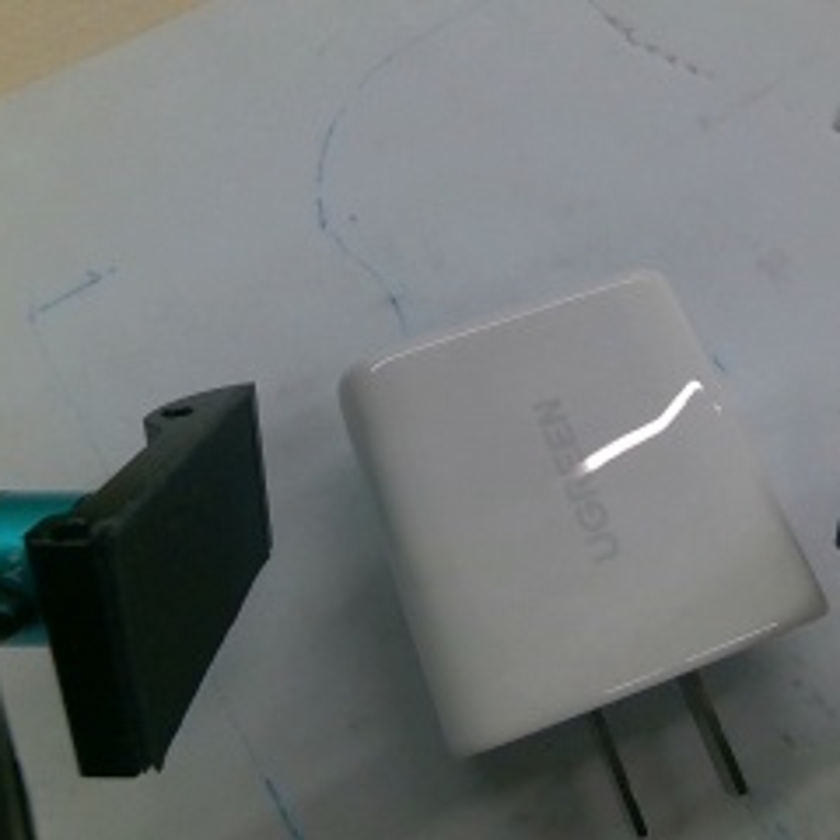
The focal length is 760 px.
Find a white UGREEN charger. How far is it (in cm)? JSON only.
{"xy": [603, 568], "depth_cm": 8.8}
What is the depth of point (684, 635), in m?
0.09
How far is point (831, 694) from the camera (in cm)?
10.7
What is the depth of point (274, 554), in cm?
11.4
